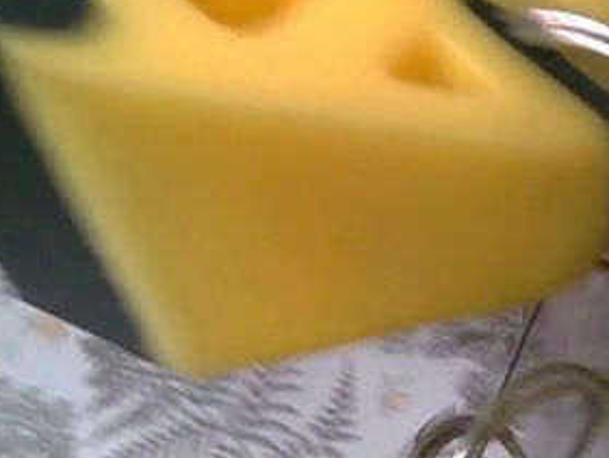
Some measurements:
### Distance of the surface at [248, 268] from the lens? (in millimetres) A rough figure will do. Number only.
60

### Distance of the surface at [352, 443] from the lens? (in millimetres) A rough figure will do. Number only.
293

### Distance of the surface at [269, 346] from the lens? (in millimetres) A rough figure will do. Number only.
68

